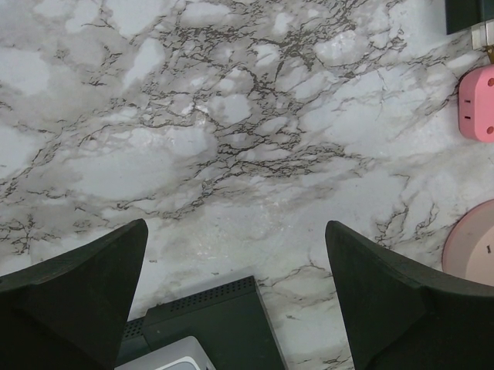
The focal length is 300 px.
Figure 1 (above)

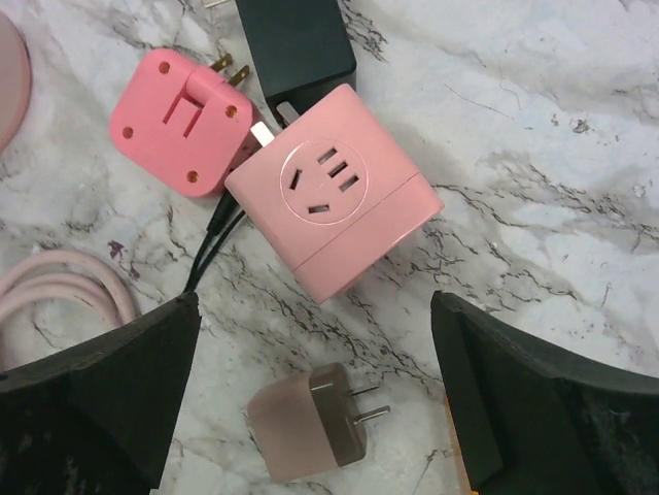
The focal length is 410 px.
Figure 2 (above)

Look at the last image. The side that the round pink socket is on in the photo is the left.
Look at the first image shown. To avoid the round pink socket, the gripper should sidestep left.
